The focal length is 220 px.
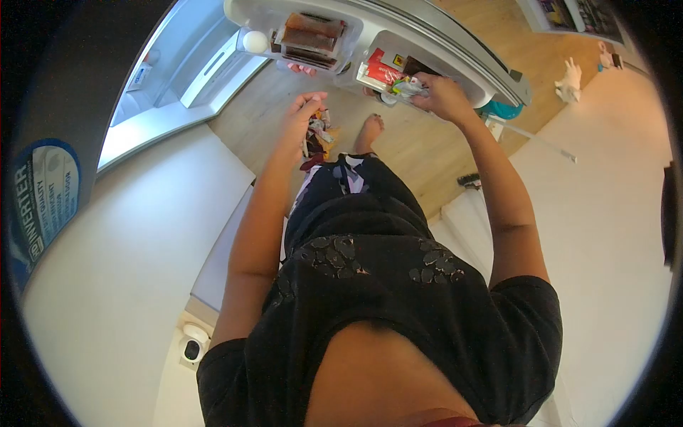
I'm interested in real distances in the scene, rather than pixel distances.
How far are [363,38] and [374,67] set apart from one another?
0.403 ft

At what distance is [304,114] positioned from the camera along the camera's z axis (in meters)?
0.306

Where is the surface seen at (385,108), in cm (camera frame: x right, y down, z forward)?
(22.7, -57.6, 105.5)

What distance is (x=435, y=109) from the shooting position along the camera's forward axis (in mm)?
303

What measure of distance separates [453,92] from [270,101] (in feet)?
3.228

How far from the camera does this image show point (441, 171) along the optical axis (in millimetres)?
1294

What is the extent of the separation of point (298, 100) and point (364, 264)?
0.280m

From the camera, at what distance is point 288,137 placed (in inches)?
12.10

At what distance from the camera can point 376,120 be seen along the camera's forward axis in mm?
1033

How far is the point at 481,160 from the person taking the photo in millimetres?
287

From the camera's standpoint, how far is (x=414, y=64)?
335mm

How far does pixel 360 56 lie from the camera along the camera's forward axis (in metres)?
0.305

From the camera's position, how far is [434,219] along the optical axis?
1.413m

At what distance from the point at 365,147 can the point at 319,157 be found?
0.788 metres

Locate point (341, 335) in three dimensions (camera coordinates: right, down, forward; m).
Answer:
(-0.002, 0.097, 0.161)

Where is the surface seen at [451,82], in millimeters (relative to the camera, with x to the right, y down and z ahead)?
(175, -218, 274)
